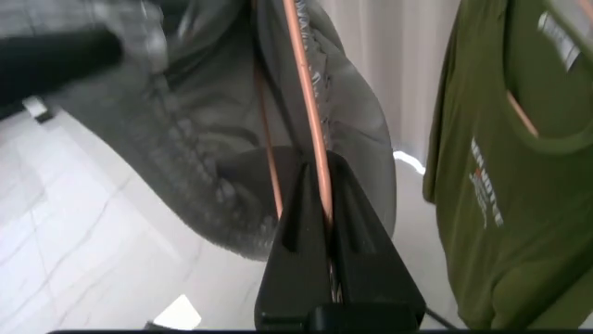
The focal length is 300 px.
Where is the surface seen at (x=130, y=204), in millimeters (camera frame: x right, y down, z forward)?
(-980, 230, 1805)

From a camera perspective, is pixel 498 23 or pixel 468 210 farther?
pixel 468 210

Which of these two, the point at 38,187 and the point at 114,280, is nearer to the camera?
the point at 114,280

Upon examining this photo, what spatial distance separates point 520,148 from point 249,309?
111.0 cm

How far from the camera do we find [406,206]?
1.34 m

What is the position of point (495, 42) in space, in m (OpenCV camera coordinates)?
(0.240, -0.147, 0.349)

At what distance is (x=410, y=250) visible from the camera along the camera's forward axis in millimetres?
1181

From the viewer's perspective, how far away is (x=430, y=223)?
1247 mm

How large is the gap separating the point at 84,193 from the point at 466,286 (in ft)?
7.34

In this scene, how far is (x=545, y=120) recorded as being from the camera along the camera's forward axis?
280mm

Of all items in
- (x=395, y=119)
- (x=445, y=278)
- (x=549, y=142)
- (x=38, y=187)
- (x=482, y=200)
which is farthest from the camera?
(x=38, y=187)

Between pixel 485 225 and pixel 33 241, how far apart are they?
7.393 feet

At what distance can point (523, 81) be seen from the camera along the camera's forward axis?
31.0cm

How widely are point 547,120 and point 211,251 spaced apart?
137.4cm

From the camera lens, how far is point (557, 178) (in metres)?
0.27

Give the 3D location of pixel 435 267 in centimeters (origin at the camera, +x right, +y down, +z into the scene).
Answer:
(53.7, 37.8, 111.0)

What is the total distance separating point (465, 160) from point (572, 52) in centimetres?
25.4

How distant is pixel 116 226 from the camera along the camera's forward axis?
5.533 feet

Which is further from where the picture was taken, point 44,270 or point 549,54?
point 44,270

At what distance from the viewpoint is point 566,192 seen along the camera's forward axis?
0.26 m

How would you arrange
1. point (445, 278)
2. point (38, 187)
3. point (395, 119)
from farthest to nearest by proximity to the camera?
point (38, 187) > point (395, 119) > point (445, 278)

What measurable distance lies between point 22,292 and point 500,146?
6.772ft

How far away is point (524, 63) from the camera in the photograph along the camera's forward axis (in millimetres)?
306
